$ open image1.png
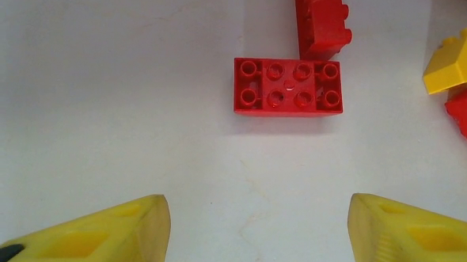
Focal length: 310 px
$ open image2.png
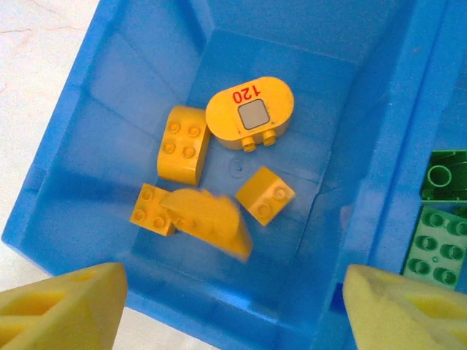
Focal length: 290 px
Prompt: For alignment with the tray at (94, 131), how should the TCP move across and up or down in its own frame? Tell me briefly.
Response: The offset is 75 mm left and 24 mm up.

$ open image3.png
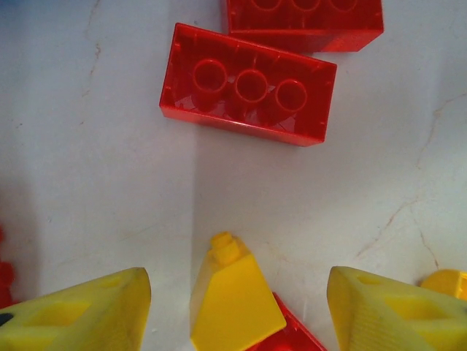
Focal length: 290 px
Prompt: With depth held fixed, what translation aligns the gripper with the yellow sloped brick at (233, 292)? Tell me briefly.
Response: Translate 2 mm left and 6 mm down.

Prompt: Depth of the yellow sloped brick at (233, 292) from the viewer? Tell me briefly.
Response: Roughly 97 mm.

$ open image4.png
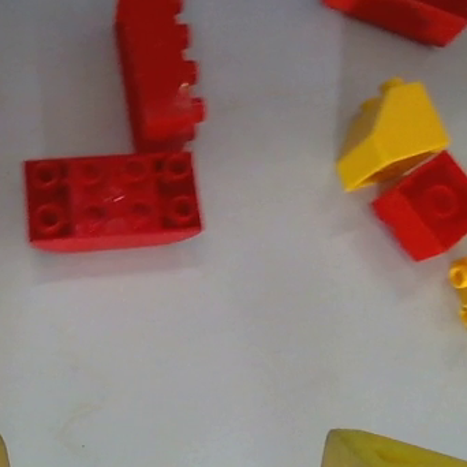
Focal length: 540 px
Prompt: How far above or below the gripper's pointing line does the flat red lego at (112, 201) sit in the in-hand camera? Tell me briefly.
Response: Offset is 7 mm up.

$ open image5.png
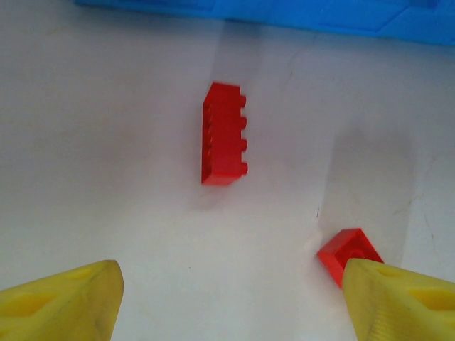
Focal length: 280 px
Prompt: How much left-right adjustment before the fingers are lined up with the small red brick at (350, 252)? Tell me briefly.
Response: 82 mm right.

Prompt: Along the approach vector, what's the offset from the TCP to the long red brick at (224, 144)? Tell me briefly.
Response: 93 mm forward.

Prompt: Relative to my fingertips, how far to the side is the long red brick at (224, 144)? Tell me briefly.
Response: I'd say 4 mm left.

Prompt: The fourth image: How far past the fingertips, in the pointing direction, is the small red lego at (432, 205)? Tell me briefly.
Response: About 130 mm, forward only.

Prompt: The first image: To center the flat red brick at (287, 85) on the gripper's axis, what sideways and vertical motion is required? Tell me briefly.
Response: It needs 17 mm right and 0 mm up.

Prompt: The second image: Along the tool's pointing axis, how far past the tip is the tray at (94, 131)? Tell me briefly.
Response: 77 mm in the pointing direction.

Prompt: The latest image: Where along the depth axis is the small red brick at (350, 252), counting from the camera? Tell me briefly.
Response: 190 mm from the camera.

